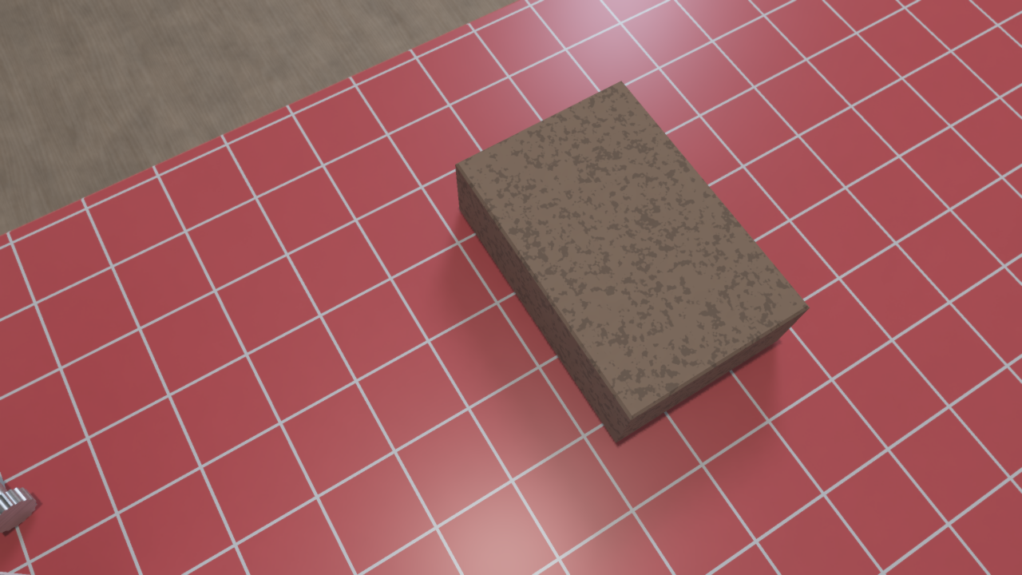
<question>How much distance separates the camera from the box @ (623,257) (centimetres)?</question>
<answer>21.6 cm.</answer>
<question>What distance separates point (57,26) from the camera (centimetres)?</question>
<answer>139.0 cm.</answer>
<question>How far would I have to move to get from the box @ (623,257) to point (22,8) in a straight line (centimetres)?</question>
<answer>160.1 cm.</answer>
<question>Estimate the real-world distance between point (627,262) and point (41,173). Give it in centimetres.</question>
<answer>134.1 cm.</answer>
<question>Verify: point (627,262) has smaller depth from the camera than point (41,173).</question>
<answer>Yes.</answer>
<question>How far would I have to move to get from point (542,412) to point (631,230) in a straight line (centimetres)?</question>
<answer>6.0 cm.</answer>
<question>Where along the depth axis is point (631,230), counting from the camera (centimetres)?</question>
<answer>22.0 cm.</answer>
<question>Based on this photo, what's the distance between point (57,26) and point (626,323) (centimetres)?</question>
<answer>154.5 cm.</answer>
